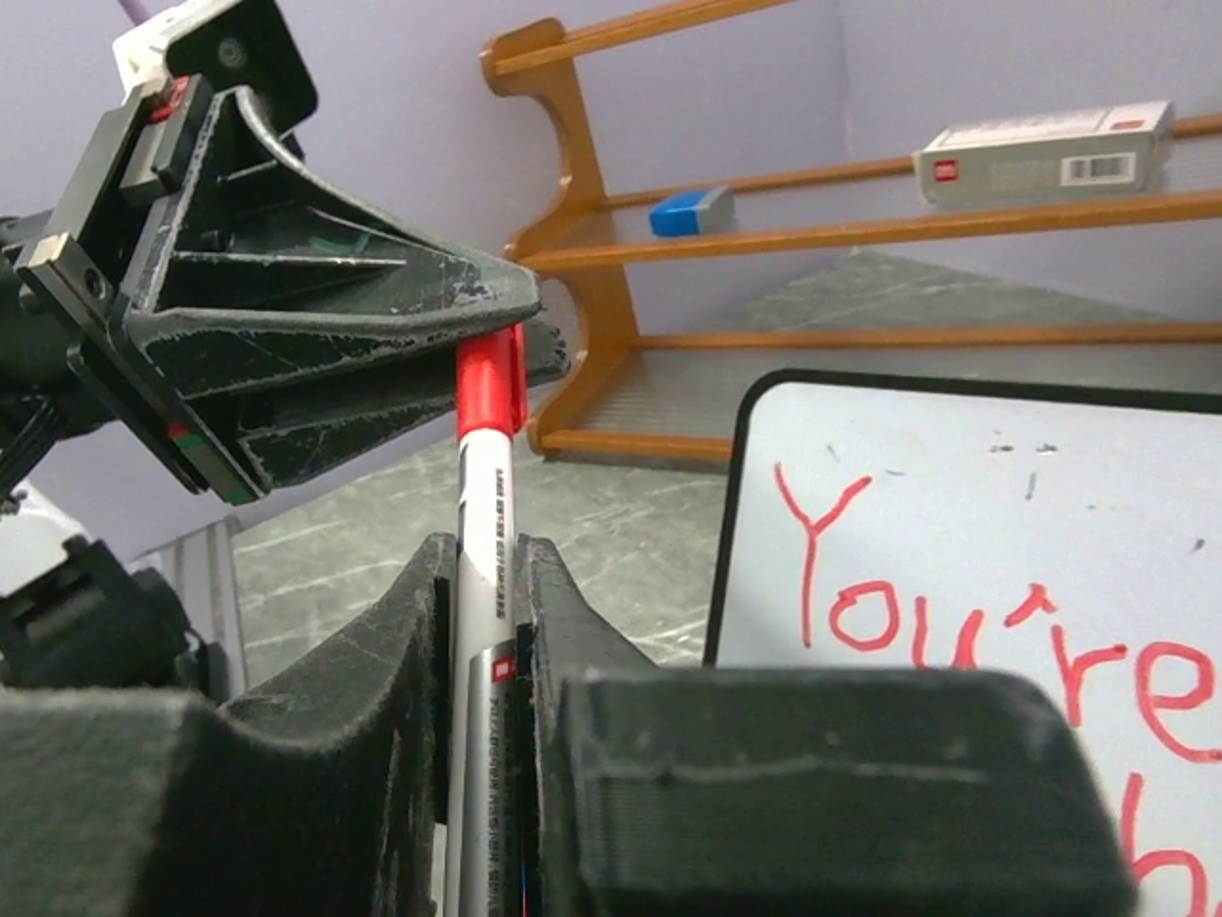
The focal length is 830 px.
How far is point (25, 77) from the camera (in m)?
0.571
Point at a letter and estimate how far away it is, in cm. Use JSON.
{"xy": [1152, 702], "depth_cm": 22.0}
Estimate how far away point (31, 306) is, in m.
0.168
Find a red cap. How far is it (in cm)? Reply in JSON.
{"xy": [493, 400], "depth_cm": 16.4}
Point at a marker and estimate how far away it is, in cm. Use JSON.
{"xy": [482, 835], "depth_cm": 10.6}
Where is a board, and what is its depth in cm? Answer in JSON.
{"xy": [1056, 533], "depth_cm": 23.7}
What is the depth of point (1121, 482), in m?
0.227
